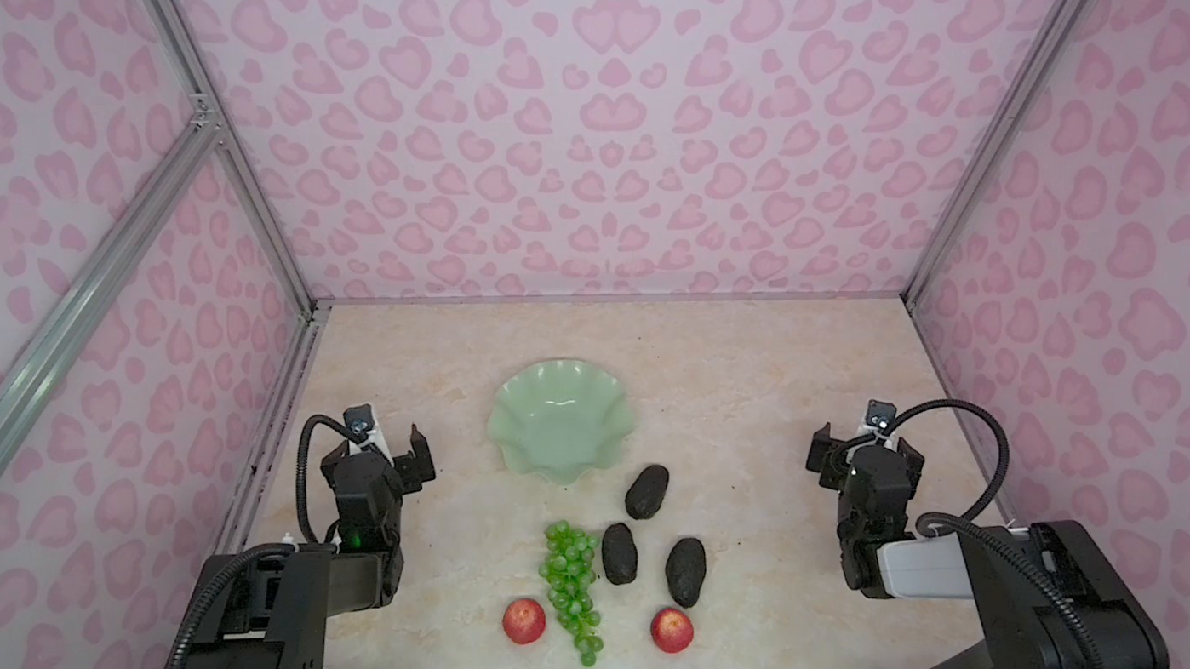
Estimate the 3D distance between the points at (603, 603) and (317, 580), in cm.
47.3
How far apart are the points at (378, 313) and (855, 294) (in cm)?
93.3
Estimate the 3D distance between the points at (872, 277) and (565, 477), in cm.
75.5
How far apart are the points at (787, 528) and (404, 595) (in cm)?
55.7
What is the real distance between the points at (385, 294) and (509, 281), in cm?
25.2
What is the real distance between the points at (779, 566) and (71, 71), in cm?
107.2
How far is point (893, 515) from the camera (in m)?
0.722
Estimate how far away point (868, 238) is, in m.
1.169
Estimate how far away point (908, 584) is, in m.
0.649
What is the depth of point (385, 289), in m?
1.259
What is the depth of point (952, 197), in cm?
109.1
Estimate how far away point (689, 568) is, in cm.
84.6
